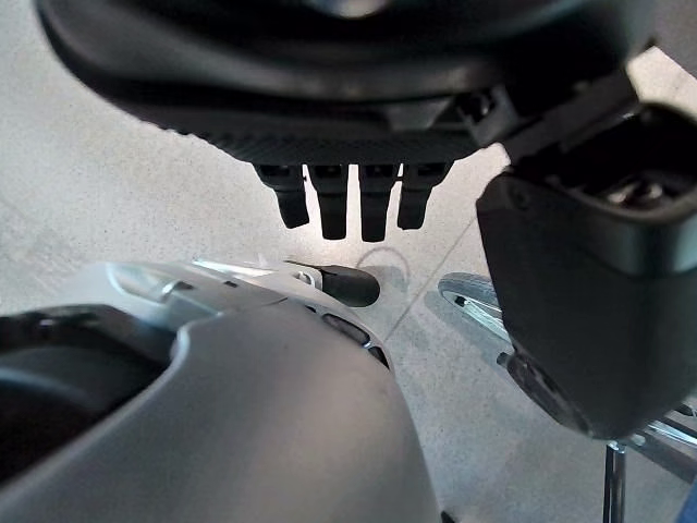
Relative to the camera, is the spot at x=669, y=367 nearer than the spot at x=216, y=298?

yes

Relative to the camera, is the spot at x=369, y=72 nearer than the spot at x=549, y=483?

yes

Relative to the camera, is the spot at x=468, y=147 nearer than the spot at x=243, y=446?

yes

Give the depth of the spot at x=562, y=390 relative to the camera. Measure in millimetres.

67

